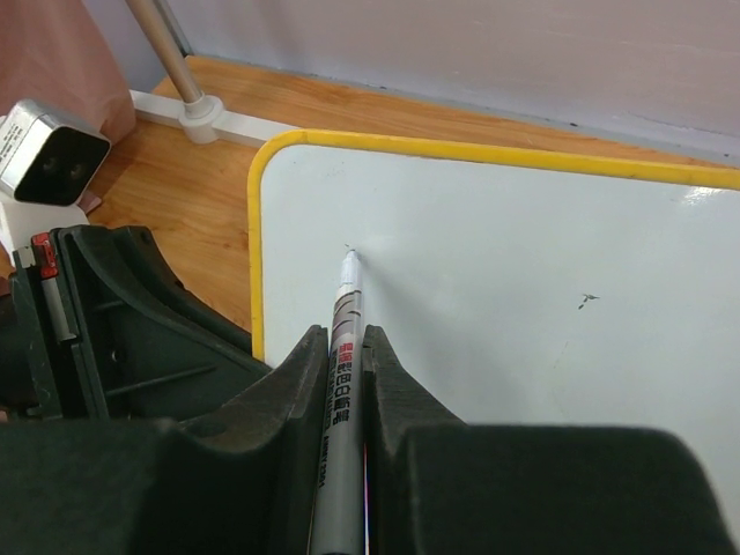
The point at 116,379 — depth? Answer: 214 millimeters
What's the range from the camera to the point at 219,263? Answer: 490 millimeters
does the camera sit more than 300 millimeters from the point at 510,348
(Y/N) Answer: N
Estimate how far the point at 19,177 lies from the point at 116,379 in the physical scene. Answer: 98 millimeters
